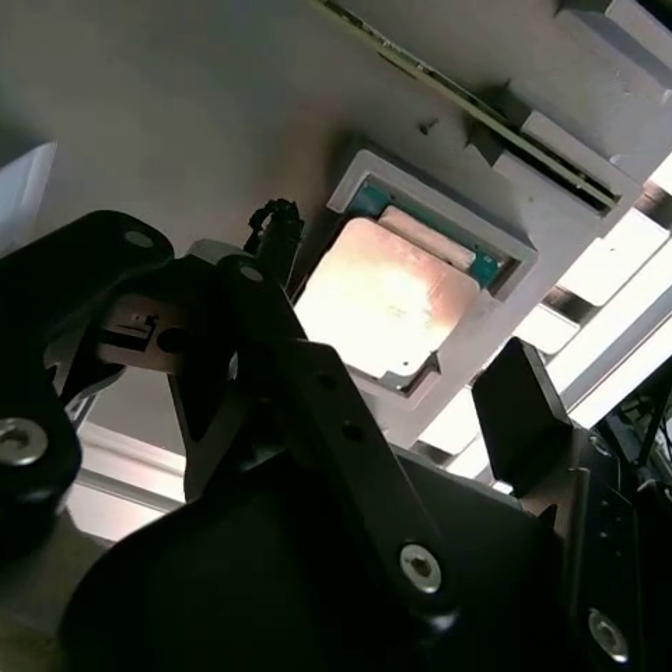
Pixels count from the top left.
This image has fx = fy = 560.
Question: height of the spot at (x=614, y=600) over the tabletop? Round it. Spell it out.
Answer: eleven centimetres

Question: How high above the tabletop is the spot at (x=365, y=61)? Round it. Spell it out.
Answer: zero centimetres

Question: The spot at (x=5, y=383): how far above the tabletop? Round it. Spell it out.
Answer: nine centimetres

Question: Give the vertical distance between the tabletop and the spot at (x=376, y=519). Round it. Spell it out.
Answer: ten centimetres

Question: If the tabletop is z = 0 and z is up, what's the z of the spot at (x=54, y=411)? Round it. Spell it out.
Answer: ten centimetres

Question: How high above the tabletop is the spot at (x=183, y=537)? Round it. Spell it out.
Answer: eleven centimetres

